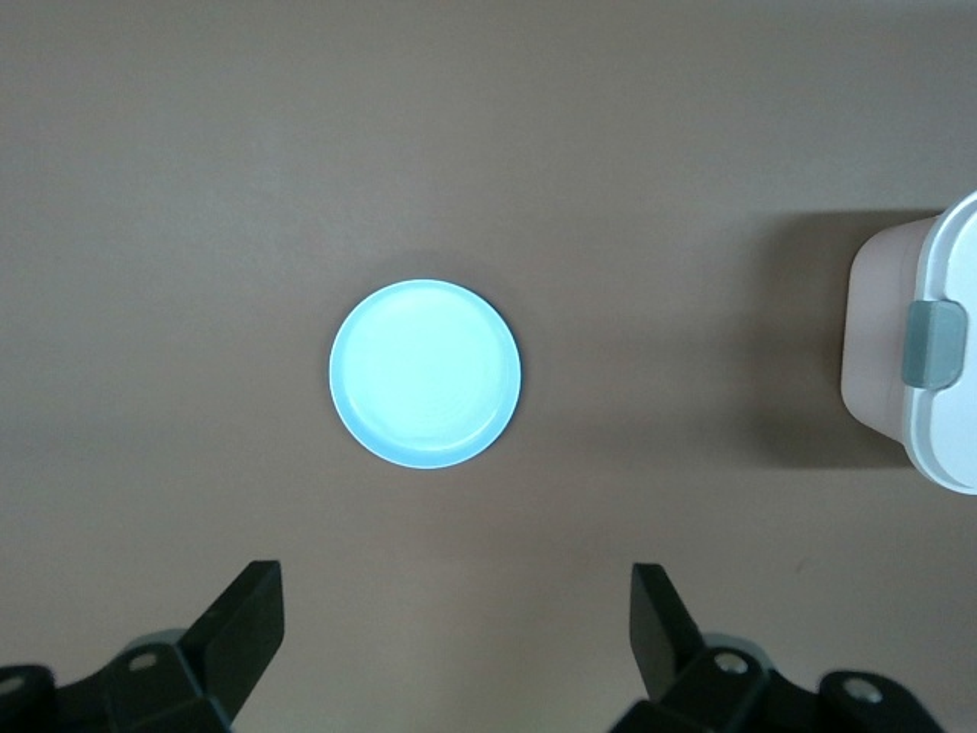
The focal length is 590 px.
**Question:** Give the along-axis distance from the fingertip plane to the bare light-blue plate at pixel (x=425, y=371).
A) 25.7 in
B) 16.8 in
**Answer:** B

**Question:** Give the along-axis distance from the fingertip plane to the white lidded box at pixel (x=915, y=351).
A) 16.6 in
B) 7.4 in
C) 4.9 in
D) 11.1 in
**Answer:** D

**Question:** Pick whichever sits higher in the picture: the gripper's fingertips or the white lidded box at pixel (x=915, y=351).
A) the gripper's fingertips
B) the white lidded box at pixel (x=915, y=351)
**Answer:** B

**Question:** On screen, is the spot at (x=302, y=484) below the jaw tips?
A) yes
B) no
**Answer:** B

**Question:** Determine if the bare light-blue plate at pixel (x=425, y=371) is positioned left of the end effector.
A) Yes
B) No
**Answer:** A

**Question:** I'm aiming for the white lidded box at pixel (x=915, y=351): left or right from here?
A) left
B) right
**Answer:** B

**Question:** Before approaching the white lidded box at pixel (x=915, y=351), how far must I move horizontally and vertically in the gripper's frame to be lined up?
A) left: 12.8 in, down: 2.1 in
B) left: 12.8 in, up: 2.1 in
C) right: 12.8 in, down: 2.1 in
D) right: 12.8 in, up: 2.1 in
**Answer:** D

